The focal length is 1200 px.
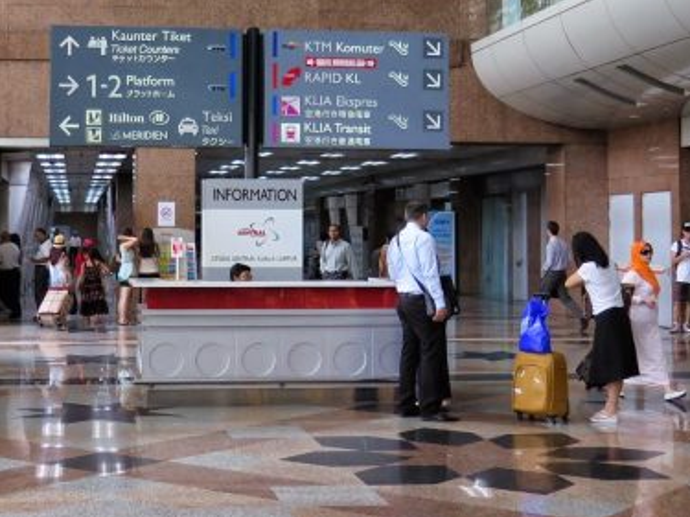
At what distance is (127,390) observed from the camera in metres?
12.2

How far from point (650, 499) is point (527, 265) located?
2126cm

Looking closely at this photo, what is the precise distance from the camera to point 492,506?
280 inches

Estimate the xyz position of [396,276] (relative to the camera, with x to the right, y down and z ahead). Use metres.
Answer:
(0.45, 0.16, 10.94)

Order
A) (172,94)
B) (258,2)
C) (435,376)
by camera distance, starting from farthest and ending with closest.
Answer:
(258,2) → (172,94) → (435,376)

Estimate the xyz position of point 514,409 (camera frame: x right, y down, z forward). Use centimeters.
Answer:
(146, 130, 1080)

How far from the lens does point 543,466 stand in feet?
27.8

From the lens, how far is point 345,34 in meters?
15.8

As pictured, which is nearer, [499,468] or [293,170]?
[499,468]

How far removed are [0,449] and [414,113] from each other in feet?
29.5

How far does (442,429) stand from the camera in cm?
1008

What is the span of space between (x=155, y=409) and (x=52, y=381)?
229 cm

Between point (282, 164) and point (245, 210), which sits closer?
point (245, 210)

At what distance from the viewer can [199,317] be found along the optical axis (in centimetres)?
1138

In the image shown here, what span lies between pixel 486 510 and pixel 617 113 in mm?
15577

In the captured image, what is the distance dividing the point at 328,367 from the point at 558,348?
267 inches

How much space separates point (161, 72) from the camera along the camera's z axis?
1576cm

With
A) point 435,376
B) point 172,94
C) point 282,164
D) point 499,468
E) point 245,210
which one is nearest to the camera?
point 499,468

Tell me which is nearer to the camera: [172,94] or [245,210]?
[245,210]

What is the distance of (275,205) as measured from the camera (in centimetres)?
1293

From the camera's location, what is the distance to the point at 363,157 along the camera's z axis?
2826 centimetres

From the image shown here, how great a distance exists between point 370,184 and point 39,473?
99.7ft

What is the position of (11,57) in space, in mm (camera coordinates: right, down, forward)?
(-6095, -3663, 21381)
